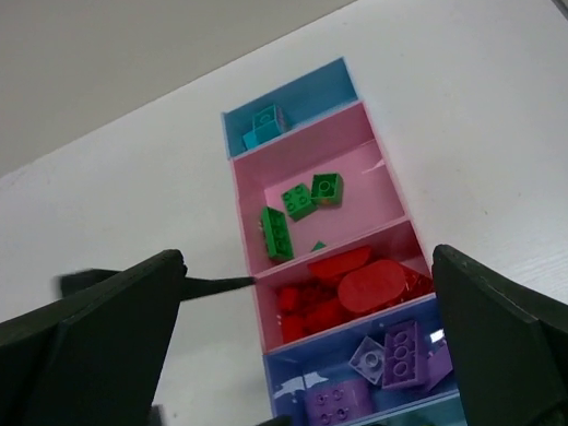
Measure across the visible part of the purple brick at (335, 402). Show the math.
Real span ~ 5.7 cm
Endpoints: (306, 410), (369, 394)
Apparent span = sqrt((369 - 306)**2 + (410 - 394)**2) = 65 px
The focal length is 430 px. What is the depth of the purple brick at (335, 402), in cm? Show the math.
Depth = focal length * real span / apparent span = 430 * 5.7 / 65 = 37.7 cm
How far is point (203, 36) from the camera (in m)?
0.63
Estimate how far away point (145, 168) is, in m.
0.65
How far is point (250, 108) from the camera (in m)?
0.53
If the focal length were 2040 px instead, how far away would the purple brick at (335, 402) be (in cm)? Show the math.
Depth = focal length * real span / apparent span = 2040 * 5.7 / 65 = 178.9 cm
